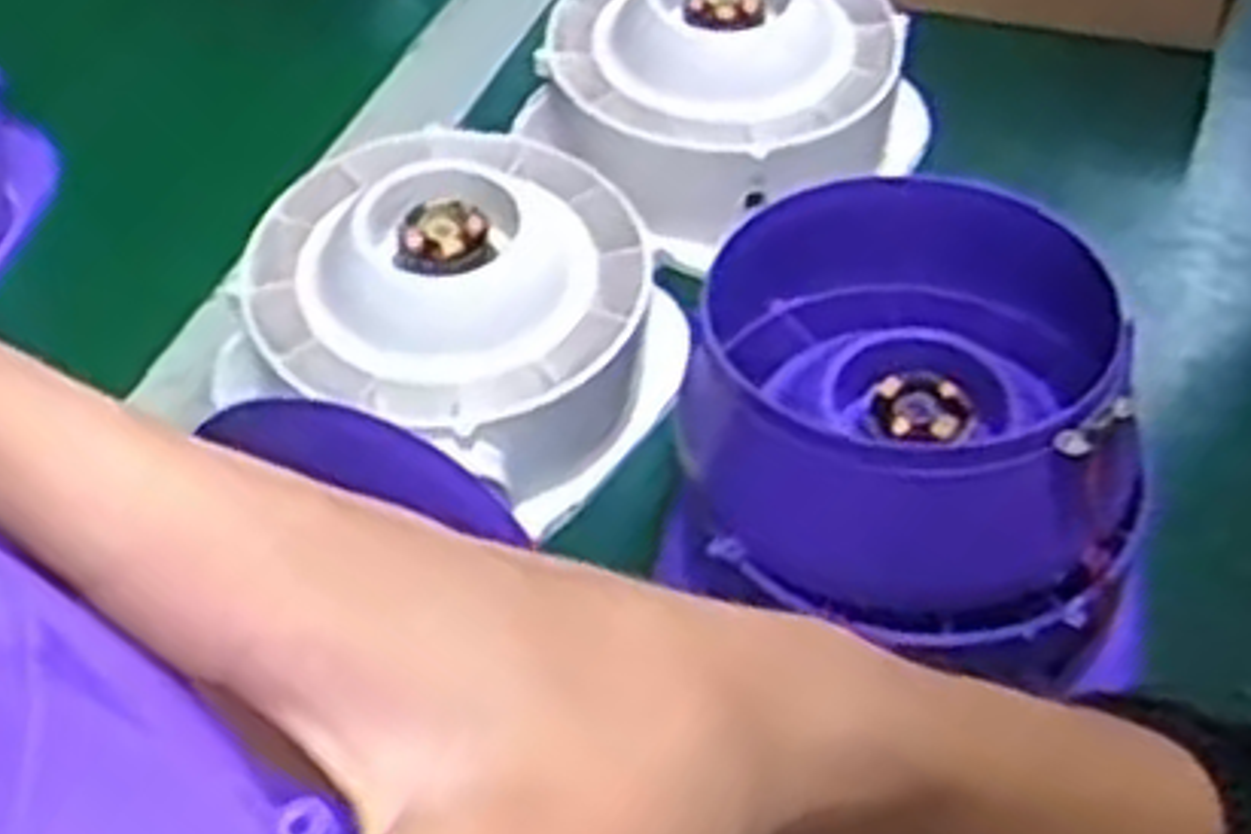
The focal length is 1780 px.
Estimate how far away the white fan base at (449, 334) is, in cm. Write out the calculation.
Opposite edges: (254, 231), (675, 404)
Real size ≈ 14.7 cm
Size in pixels = √((675 - 254)² + (404 - 231)²) = 455 px
Distance from the camera = focal length · real size / size in pixels = 1780 · 14.7 / 455 = 57.5 cm
